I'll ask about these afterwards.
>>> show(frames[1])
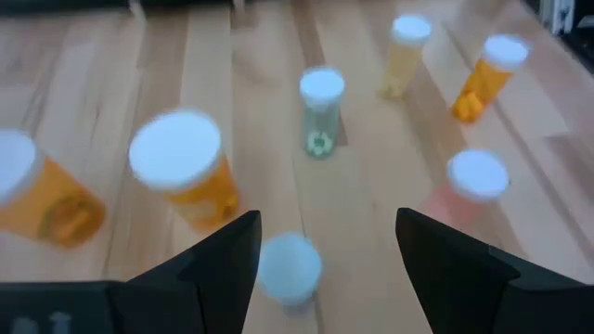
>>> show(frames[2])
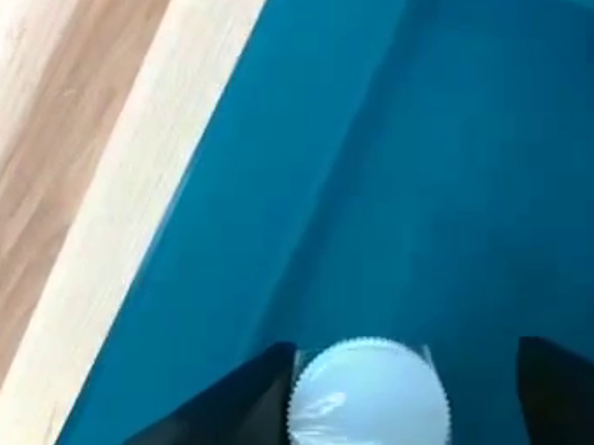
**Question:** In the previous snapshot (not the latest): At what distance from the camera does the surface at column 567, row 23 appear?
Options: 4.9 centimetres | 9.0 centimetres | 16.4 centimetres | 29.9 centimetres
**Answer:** 29.9 centimetres

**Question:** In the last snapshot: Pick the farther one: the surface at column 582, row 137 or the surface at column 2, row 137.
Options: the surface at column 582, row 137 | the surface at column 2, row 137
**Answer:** the surface at column 2, row 137

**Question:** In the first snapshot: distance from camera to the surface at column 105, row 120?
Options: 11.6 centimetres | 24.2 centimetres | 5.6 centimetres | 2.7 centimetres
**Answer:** 24.2 centimetres

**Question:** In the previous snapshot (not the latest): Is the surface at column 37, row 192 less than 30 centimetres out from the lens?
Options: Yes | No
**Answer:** Yes

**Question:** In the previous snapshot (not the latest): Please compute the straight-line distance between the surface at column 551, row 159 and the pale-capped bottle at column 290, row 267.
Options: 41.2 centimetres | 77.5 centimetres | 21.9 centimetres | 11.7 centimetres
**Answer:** 21.9 centimetres

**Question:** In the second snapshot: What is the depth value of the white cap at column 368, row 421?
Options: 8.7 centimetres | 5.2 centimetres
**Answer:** 8.7 centimetres

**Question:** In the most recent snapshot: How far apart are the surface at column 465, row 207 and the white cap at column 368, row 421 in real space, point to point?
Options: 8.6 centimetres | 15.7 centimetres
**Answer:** 8.6 centimetres

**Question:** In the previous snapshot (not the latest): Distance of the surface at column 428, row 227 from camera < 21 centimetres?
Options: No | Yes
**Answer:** Yes

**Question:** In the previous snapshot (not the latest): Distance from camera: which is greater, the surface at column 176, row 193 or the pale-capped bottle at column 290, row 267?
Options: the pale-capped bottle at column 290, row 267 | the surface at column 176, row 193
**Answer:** the surface at column 176, row 193

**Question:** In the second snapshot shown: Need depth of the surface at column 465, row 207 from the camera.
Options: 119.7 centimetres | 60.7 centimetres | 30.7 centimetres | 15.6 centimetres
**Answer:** 15.6 centimetres

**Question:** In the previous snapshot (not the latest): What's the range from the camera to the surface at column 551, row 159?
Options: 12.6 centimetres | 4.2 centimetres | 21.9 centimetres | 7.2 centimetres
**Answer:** 21.9 centimetres

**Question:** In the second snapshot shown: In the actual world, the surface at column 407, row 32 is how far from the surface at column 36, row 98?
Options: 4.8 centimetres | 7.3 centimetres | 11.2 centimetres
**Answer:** 11.2 centimetres

